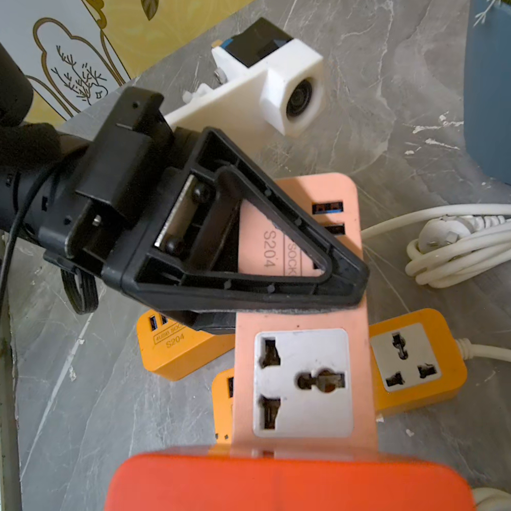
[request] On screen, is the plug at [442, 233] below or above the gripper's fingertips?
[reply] Above
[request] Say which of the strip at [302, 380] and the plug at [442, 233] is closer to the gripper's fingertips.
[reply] The strip
